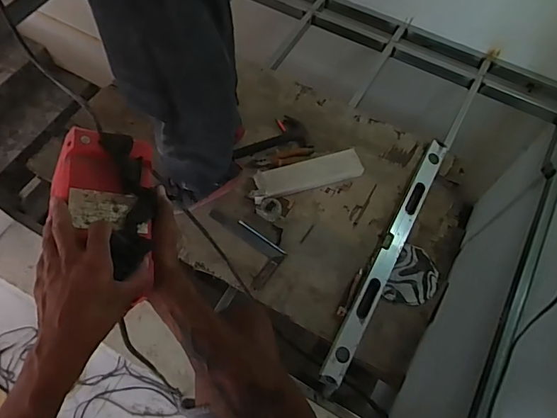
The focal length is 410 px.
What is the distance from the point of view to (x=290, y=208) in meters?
1.179

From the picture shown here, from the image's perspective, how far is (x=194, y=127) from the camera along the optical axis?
86.9 cm

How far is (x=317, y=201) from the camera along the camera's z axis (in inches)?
46.86

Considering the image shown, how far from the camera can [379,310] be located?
1026 mm

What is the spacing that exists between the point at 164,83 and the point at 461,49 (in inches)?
47.93

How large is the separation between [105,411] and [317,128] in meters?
1.323

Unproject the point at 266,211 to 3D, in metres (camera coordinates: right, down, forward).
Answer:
(-0.034, 0.007, 1.146)

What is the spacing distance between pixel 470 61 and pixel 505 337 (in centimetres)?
97.4

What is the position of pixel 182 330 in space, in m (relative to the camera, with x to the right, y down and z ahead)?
(-0.117, 0.147, 0.502)

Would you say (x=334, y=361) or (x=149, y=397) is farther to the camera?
(x=149, y=397)

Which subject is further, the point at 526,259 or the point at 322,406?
the point at 526,259

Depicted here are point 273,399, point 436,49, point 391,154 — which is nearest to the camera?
point 273,399

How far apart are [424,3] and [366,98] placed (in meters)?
0.423

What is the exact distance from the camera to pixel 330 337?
3.355 feet

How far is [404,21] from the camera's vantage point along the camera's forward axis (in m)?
1.554

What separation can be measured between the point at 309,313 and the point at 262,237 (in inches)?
9.34

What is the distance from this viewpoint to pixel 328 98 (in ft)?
4.501

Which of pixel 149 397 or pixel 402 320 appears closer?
pixel 402 320

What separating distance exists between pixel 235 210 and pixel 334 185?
0.298 metres

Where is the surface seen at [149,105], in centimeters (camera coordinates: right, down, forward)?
(-24.0, -19.2, 77.1)

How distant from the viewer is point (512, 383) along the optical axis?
2.860 feet

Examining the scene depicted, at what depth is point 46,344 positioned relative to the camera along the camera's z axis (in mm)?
368

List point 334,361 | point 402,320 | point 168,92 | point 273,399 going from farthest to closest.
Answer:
1. point 402,320
2. point 334,361
3. point 168,92
4. point 273,399
